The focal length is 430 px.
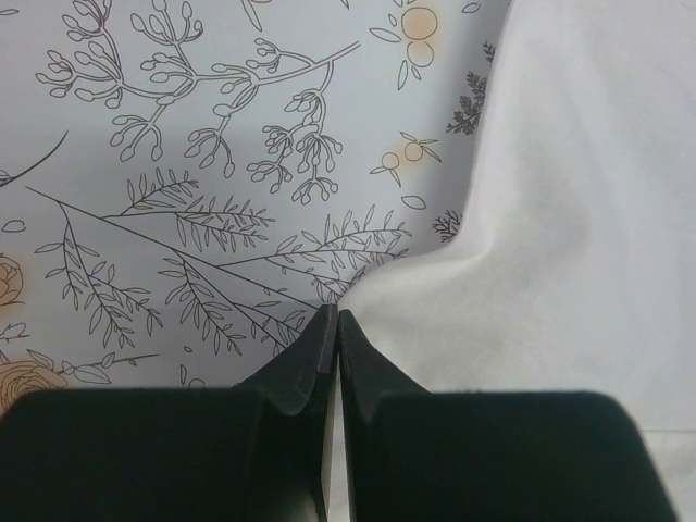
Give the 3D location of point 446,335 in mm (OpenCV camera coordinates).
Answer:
(39, 26, 156)

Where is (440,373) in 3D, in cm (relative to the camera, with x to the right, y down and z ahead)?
(3.7, 4.0, 15.7)

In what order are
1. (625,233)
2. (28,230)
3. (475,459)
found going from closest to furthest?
(475,459)
(28,230)
(625,233)

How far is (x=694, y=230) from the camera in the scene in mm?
165

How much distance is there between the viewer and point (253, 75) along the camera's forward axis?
14.0 centimetres

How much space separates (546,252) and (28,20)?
188mm

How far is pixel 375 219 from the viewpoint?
15.1 centimetres

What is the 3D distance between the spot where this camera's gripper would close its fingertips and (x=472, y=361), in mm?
54

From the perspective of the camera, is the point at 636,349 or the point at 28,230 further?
the point at 636,349

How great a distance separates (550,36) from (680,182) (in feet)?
0.249

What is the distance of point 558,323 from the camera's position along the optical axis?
0.525 ft

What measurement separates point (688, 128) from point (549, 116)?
0.191ft

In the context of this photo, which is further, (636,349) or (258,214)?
(636,349)

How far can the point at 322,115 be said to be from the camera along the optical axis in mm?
144

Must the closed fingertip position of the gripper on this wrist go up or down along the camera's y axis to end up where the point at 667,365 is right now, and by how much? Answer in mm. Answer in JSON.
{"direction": "down", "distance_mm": 23}

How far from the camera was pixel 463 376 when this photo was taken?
15.8 cm

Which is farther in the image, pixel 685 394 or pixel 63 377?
pixel 685 394

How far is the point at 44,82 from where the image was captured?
0.432 feet

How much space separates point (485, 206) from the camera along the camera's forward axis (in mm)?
153

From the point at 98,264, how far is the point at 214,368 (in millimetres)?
52

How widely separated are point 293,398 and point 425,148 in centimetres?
10.7

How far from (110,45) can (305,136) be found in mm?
67

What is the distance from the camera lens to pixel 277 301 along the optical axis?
0.150m

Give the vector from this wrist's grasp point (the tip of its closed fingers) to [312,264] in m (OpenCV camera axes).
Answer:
(-0.008, -0.018, 0.000)

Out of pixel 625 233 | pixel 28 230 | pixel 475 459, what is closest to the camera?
pixel 475 459

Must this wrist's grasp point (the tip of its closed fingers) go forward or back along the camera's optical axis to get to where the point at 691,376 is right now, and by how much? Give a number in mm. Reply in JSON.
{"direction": "forward", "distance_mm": 22}

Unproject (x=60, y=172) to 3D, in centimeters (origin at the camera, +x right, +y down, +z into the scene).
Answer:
(-9.0, -3.0, 13.6)
